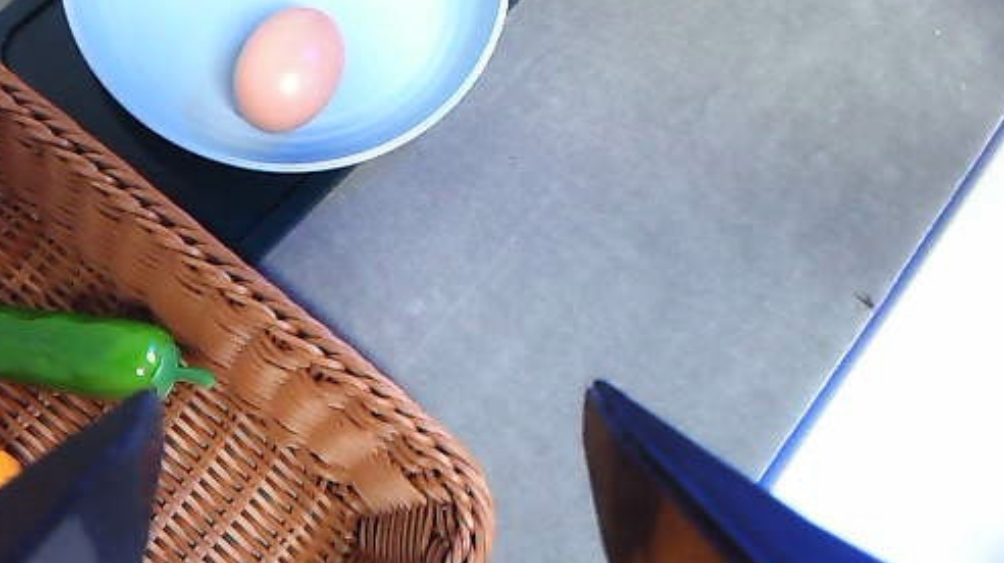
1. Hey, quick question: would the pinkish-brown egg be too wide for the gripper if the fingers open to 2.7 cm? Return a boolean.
True
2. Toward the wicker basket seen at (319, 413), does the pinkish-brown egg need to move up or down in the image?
Down.
